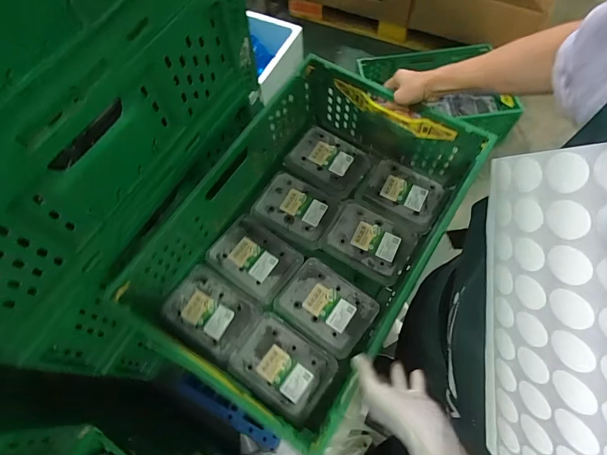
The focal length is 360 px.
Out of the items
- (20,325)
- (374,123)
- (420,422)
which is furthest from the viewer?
(374,123)

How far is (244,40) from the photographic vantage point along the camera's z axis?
1081mm

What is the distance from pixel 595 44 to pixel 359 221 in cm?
48.3

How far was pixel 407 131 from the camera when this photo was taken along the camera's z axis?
0.73 metres

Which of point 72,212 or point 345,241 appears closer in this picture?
point 72,212

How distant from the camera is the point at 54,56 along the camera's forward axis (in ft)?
1.24

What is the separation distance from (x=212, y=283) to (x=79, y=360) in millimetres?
258

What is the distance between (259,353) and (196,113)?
433 mm

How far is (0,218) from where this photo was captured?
15.70 inches

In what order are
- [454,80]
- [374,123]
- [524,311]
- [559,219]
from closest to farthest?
1. [559,219]
2. [524,311]
3. [454,80]
4. [374,123]

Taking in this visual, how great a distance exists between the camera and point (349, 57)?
1.77 meters

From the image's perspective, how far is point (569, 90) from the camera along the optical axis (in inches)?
14.10

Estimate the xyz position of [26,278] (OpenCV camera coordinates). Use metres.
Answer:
(-0.353, 0.065, 0.457)

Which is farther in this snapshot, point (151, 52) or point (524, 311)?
point (151, 52)

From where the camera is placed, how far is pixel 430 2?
151.8cm

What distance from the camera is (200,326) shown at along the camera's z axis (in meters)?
0.67

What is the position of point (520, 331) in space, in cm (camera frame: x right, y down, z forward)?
(12.5, 6.0, 20.5)

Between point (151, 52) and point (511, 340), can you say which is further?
point (151, 52)

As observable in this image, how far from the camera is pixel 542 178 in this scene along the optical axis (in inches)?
6.85

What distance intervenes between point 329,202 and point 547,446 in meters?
0.60

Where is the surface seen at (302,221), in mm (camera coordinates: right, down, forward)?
(-1, -12, 741)

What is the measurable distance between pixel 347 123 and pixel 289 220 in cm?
27.3

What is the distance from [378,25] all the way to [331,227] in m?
1.41
